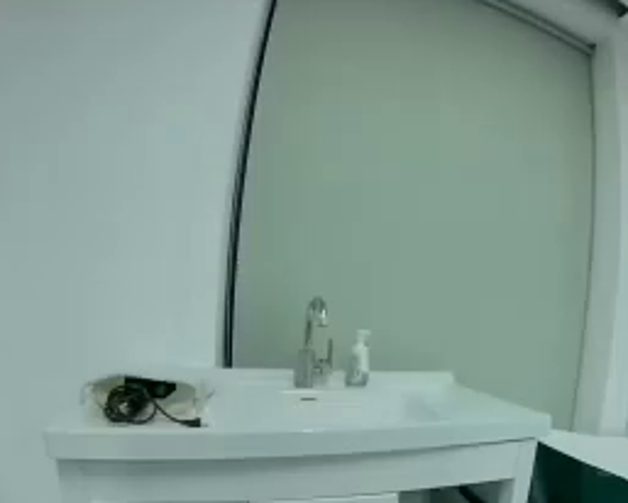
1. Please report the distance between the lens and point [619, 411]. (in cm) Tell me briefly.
Somewhere near 122 cm.
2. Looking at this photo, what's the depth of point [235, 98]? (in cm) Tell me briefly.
The depth is 120 cm.
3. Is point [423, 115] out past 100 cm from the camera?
yep
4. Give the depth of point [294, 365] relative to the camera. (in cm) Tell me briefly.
It's 122 cm away.
